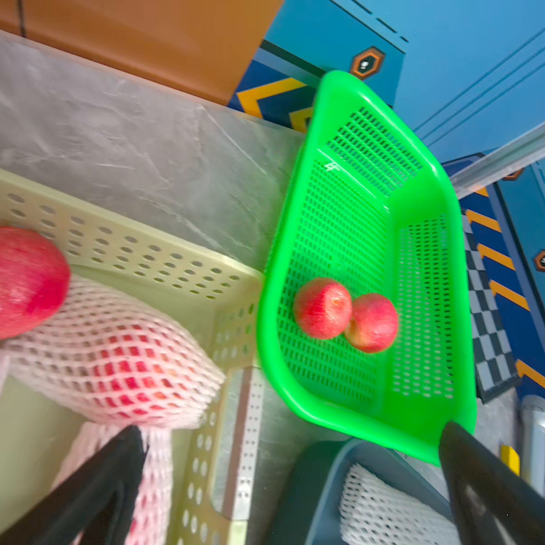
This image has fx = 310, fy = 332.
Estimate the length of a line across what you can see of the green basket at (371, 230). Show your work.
Physical size: about 36.6 cm
Edge pixels: (346, 73), (371, 441)
Size in the image = sqrt((371 - 346)^2 + (441 - 73)^2) = 369 px
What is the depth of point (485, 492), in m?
0.08
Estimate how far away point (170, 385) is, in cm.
18.4
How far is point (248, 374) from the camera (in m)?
0.21
